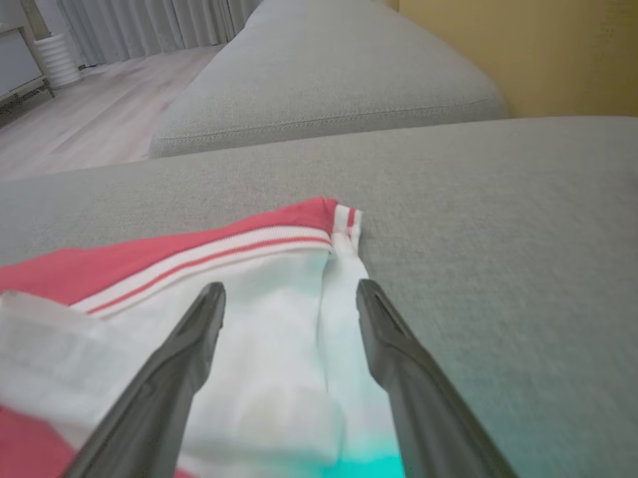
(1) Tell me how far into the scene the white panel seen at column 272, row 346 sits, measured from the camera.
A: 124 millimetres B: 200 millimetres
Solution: A
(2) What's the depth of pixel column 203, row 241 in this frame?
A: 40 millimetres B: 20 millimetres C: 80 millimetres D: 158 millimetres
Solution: D
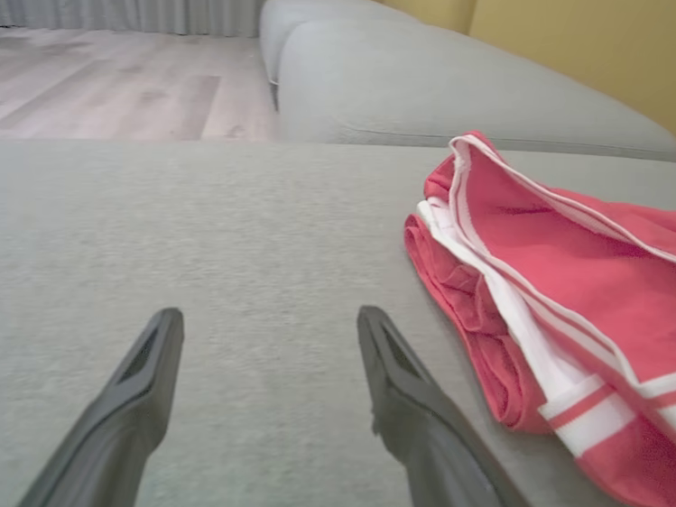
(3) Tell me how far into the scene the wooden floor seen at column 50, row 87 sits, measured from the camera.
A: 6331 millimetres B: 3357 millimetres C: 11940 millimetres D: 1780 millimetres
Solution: D
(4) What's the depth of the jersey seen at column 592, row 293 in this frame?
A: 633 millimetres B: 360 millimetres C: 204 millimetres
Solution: C
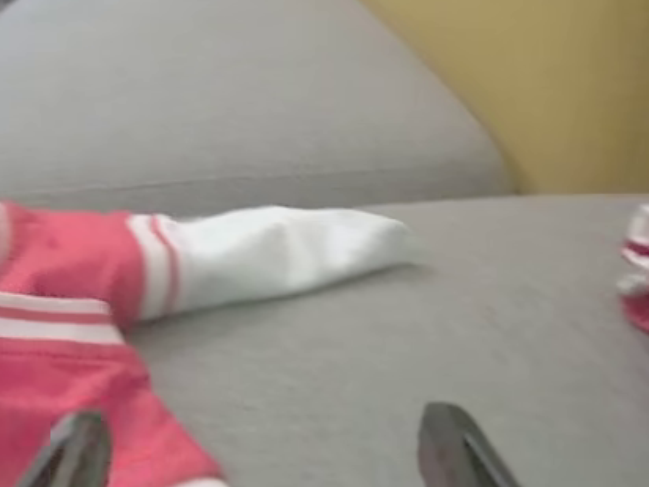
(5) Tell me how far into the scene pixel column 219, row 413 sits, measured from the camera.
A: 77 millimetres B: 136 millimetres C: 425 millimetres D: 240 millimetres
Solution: D
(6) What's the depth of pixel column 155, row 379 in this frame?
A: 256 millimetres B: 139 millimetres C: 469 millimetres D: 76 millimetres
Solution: A
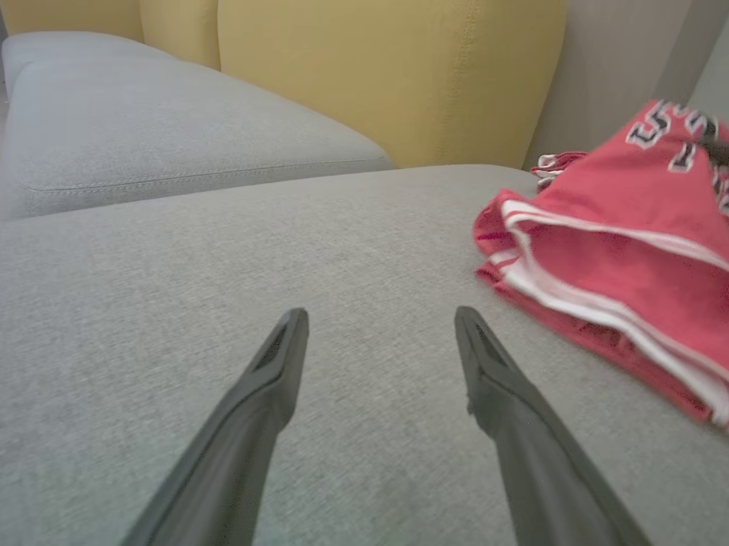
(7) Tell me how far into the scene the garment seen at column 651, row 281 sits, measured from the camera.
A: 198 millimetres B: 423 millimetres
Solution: A
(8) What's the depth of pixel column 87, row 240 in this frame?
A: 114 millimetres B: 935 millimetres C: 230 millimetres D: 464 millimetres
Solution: C
